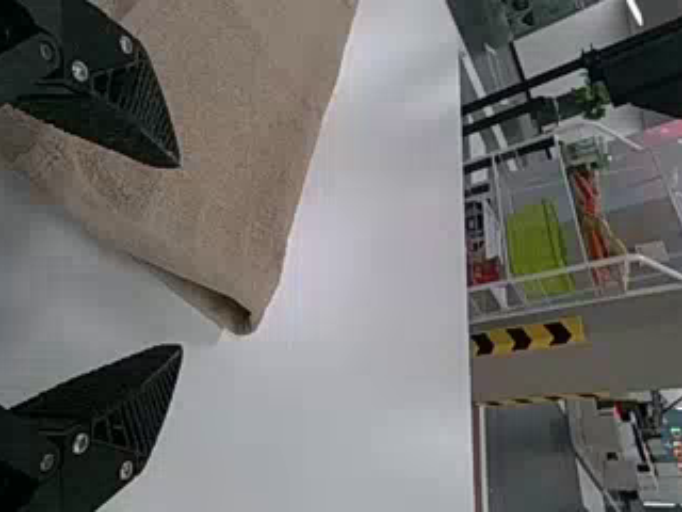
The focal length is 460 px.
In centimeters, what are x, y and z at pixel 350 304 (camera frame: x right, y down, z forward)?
(0.9, 4.4, 42.9)

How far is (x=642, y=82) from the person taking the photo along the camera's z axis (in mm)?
2019

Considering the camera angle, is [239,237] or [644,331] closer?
[239,237]

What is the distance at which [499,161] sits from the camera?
7.187 ft

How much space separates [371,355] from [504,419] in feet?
11.802

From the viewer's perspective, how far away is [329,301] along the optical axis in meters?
0.404

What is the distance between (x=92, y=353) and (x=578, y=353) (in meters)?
2.531

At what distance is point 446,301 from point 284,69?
1.214ft

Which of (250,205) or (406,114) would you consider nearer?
(250,205)

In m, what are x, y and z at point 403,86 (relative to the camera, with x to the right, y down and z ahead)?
(0.099, -0.267, 0.723)

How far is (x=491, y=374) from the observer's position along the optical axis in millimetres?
2657

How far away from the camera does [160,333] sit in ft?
0.838

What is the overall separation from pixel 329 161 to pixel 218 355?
25.3cm

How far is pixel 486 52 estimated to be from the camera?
7987 mm

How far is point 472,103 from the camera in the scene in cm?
237.3

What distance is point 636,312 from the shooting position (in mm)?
2071

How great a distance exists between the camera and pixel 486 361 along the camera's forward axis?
2542mm

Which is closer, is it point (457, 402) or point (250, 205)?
point (250, 205)

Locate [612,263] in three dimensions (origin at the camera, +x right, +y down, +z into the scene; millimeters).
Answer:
(919, 25, 1535)

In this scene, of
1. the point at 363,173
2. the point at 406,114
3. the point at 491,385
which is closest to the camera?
the point at 363,173

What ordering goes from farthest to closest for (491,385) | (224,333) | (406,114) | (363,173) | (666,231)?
(491,385) > (666,231) > (406,114) > (363,173) > (224,333)

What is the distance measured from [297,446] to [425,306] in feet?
0.948

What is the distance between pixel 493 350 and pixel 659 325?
2.491ft
